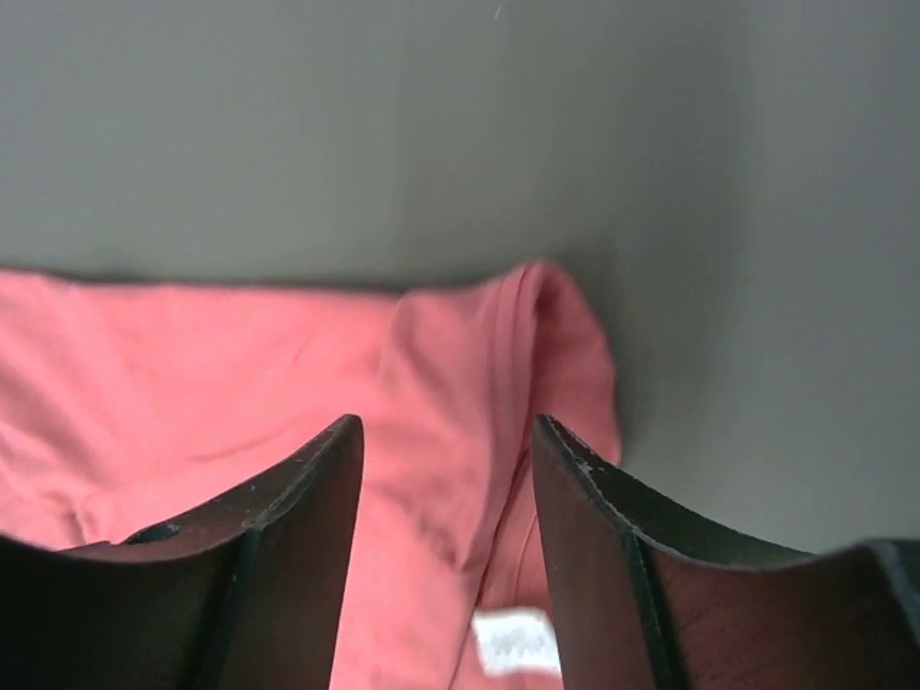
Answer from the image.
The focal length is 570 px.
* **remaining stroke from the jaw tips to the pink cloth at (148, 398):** 69 mm
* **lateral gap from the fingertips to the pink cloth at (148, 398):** left: 140 mm
